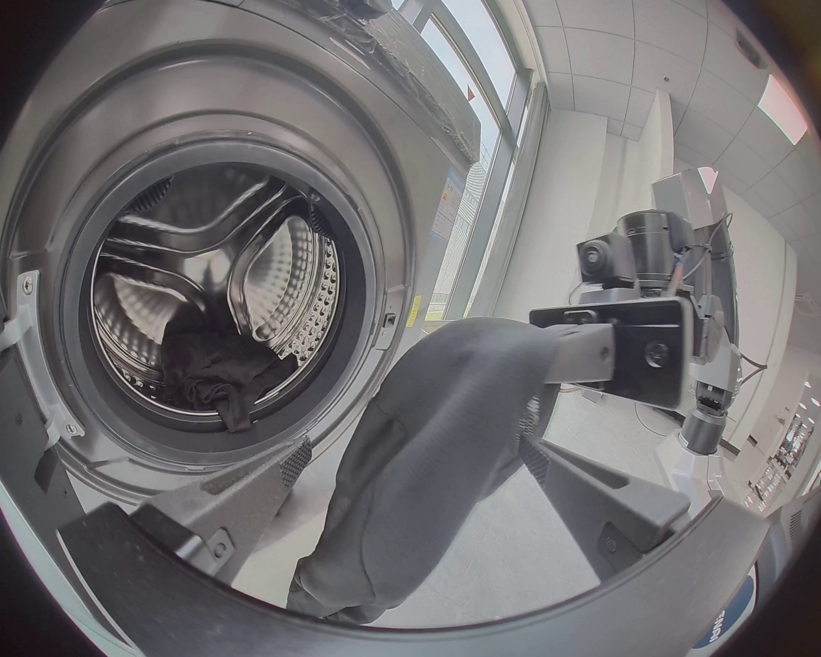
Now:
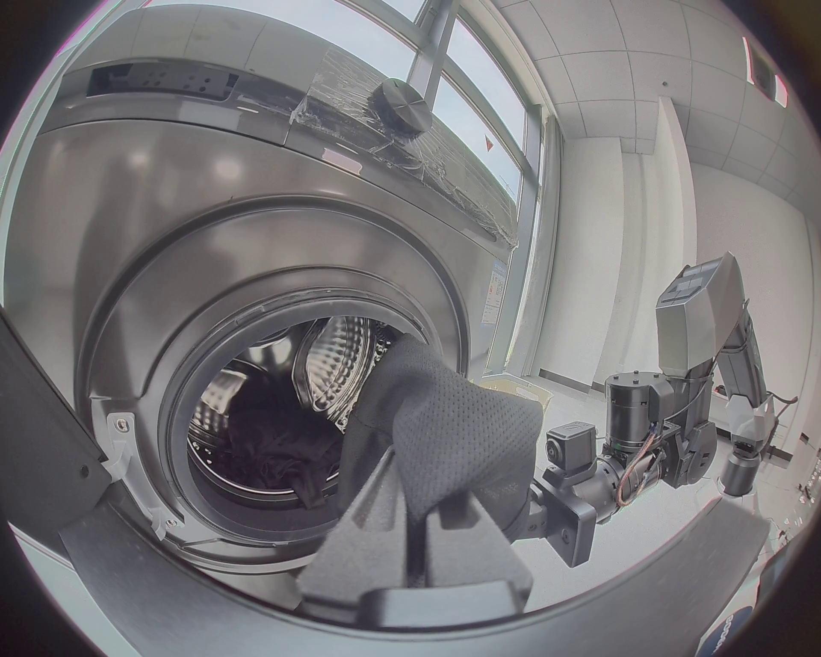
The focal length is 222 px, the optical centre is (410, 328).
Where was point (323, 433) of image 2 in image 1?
[257, 355]
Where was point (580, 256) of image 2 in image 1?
[548, 223]
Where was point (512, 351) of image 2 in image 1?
[470, 307]
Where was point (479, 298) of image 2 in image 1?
[431, 201]
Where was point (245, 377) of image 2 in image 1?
[179, 297]
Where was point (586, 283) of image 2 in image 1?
[550, 249]
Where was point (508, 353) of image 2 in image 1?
[466, 309]
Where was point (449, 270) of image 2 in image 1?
[395, 153]
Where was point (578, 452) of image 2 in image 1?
moved
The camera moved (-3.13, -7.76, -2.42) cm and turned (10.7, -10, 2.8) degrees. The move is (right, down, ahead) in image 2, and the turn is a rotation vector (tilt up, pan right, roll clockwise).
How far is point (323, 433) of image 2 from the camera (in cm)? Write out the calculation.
In image 1: (257, 355)
Lens distortion: too large to triangulate
Depth ≈ 40.0 cm
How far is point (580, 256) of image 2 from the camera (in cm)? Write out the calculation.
In image 1: (548, 223)
Lens distortion: too large to triangulate
Depth ≈ 183.3 cm
